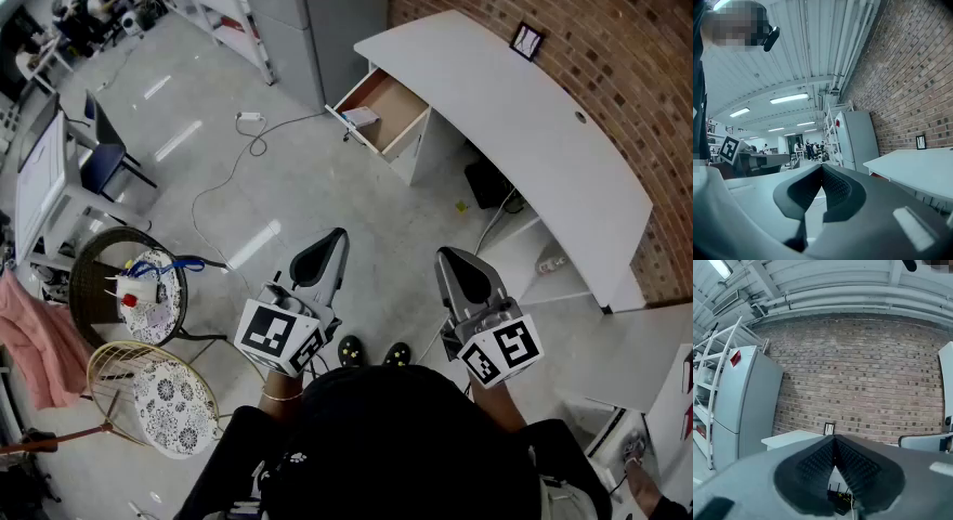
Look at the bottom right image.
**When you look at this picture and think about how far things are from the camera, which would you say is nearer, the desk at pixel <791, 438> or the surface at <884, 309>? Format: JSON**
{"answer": "desk at pixel <791, 438>"}

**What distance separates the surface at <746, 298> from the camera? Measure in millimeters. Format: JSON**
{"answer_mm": 1430}

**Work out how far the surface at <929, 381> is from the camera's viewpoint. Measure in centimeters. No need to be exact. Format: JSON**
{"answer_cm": 96}

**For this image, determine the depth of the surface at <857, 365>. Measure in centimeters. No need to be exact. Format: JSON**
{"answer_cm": 126}

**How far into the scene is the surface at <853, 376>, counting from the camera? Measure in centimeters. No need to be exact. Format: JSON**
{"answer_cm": 124}

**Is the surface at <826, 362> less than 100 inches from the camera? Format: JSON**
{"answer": true}

